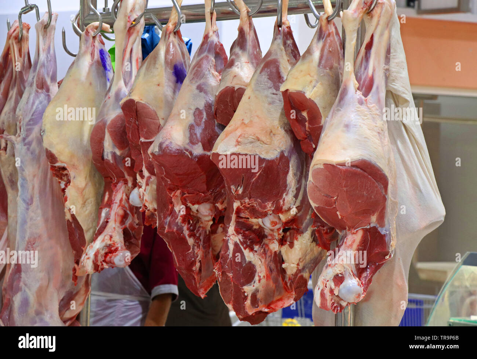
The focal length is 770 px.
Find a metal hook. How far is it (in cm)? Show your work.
Location: (65, 44)
Endpoints: (61, 30), (73, 57)
Apparent size = √((73 - 61)² + (57 - 30)²) = 30 px
Real size ≈ 6.4 cm
Distance from the camera = focal length · real size / apparent size = 770 · 6.4 / 30 = 164.3 cm
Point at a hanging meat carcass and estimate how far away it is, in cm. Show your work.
Location: (76, 137)
Endpoints: (72, 265), (87, 26)
Apparent size = √((87 - 72)² + (265 - 26)²) = 239 px
Real size ≈ 50.3 cm
Distance from the camera = focal length · real size / apparent size = 770 · 50.3 / 239 = 162.1 cm
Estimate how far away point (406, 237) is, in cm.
141.7
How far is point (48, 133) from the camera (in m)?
1.598
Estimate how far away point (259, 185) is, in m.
1.387
